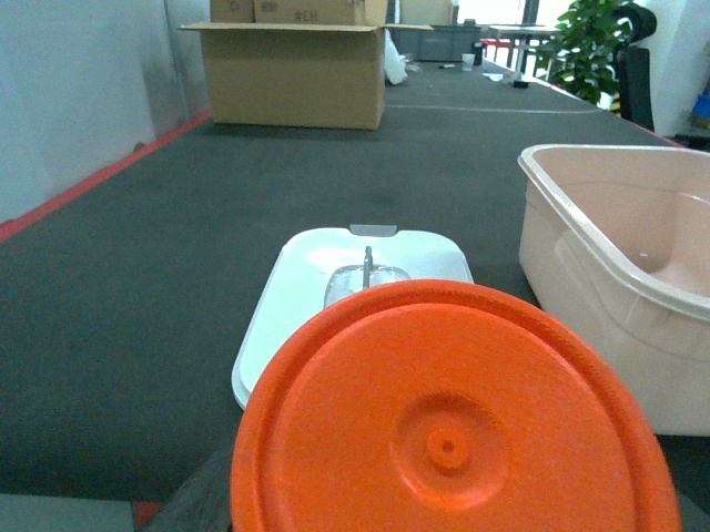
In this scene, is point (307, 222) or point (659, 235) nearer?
point (659, 235)

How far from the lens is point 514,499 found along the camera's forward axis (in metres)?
0.069

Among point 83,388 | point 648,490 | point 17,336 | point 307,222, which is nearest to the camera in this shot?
point 648,490

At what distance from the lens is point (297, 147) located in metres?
1.046

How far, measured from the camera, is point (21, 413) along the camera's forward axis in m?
0.367

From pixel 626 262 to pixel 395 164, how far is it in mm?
710

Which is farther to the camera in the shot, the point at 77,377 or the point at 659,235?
the point at 659,235

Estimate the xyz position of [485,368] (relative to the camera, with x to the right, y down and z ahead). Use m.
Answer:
(0.020, 0.016, 0.075)

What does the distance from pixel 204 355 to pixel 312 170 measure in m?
0.566

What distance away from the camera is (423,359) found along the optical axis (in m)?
0.075

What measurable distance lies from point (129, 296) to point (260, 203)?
11.77 inches

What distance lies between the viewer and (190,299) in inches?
19.94

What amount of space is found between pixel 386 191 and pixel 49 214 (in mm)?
554

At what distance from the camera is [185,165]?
92.5cm

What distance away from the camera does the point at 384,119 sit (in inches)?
52.30

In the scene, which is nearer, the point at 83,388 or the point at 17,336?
the point at 83,388

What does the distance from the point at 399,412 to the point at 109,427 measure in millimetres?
368

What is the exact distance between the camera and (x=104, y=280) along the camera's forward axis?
1.771 ft

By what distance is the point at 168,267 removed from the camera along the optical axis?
0.568m

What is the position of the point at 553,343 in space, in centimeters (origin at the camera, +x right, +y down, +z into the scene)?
(3.1, 1.1, 7.3)

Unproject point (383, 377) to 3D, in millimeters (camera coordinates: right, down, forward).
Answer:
(3, 17, 75)

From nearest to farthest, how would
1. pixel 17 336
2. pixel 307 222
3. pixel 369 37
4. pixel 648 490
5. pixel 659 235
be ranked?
pixel 648 490 → pixel 17 336 → pixel 659 235 → pixel 307 222 → pixel 369 37

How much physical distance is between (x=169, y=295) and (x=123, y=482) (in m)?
0.224
